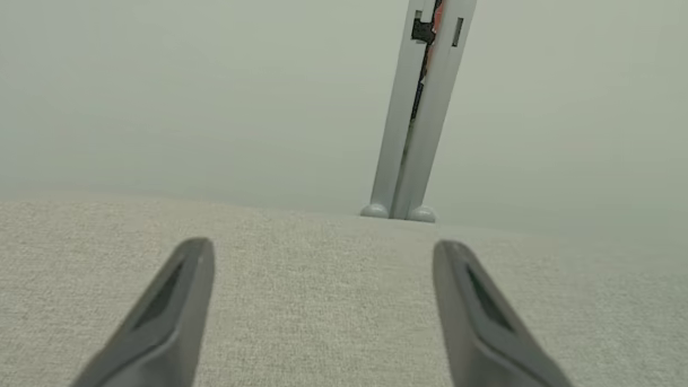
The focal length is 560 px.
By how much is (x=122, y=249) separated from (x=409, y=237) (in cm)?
21.8

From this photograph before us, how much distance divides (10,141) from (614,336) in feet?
2.34

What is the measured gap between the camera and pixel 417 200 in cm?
80.3

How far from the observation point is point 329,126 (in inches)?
28.95

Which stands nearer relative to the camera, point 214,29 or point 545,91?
point 214,29

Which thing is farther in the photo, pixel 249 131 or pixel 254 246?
pixel 249 131

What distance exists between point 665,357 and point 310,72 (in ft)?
1.65

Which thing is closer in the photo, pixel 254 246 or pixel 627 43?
pixel 254 246

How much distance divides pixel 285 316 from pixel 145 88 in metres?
0.48

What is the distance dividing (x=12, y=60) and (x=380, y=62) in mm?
452

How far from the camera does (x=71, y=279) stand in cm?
31.9

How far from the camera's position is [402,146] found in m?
0.77

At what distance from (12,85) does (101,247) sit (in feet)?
1.43

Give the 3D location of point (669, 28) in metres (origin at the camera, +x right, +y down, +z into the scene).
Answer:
(0.408, -0.208, 0.729)

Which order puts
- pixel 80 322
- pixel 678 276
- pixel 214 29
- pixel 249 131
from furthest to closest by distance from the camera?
pixel 249 131, pixel 214 29, pixel 678 276, pixel 80 322

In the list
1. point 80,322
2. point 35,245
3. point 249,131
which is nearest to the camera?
point 80,322

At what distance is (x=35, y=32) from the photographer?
2.113 ft

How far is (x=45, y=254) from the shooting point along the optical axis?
339 mm

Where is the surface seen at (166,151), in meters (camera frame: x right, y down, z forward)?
(-0.237, -0.057, 0.725)

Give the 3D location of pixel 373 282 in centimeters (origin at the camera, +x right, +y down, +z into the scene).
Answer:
(1.9, 5.8, 36.2)

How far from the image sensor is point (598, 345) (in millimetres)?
337

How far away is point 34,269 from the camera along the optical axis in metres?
0.32

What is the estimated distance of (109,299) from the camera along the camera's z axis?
30.5cm
